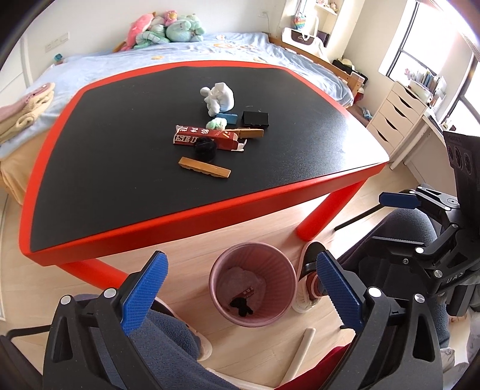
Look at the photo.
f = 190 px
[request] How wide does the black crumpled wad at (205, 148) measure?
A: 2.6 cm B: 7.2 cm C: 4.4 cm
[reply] A: 2.6 cm
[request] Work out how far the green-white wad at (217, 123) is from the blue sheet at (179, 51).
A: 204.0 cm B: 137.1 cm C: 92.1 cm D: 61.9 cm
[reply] C: 92.1 cm
